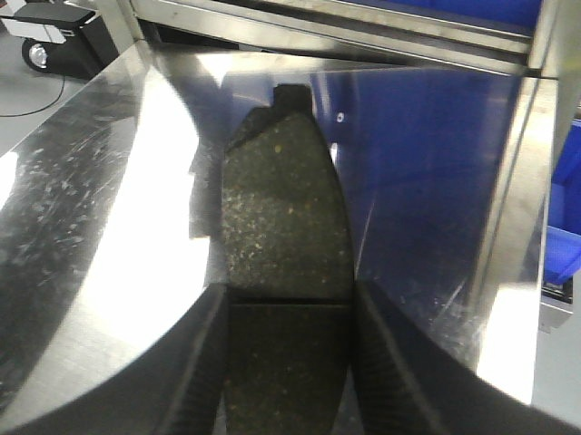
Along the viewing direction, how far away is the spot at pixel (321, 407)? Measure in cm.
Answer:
12.2 centimetres
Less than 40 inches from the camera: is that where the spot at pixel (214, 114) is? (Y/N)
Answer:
Y
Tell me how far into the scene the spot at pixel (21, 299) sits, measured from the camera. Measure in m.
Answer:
0.402 metres
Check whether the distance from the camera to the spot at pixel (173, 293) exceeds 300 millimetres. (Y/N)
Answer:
Y
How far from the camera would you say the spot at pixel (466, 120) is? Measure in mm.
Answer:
495 millimetres
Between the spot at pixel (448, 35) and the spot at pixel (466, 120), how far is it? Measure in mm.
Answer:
160 millimetres
